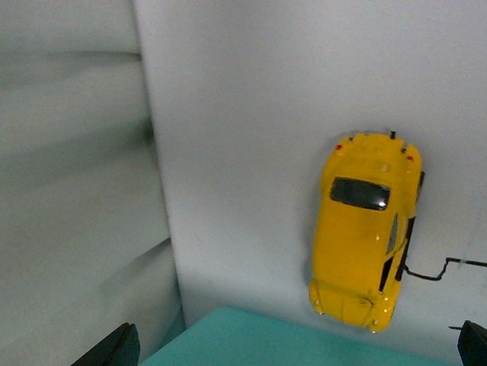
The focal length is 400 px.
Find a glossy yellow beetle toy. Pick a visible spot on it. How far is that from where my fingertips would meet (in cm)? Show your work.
Where the fingertips would meet: pixel (291, 325), depth ≈ 10.2 cm
Glossy yellow beetle toy: pixel (372, 176), depth ≈ 17.8 cm
Forward = object depth - fingertip depth = 17.8 - 10.2 = 7.6 cm
Right of the fingertips ≈ 4.3 cm
Down from the fingertips ≈ -5.1 cm
Total distance = √(forward² + right² + down²) = √(7.6² + 4.3² + (-5.1)²) = 10.1 cm
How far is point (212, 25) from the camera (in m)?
0.216
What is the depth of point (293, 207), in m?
0.239
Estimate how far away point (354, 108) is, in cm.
19.8
